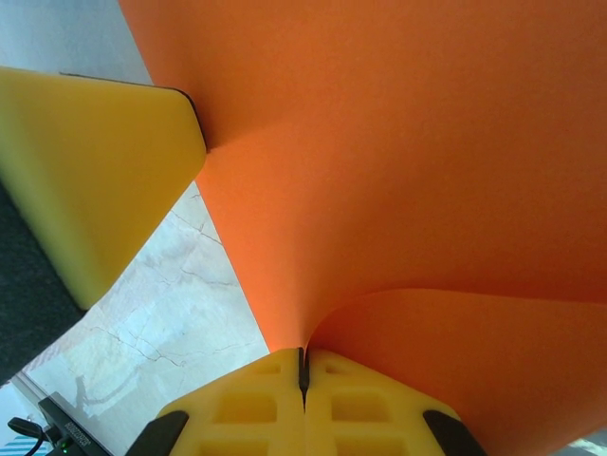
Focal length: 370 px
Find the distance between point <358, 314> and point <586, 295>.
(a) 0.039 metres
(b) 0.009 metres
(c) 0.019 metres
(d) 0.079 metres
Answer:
a
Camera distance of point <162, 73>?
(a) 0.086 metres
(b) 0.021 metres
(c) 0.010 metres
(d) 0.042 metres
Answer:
a
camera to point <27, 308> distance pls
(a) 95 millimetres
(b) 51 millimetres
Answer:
b
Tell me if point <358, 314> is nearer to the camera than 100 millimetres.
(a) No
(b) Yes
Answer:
b
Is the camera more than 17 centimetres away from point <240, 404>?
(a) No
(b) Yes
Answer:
a
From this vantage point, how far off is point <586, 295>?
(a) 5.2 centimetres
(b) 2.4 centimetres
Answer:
a
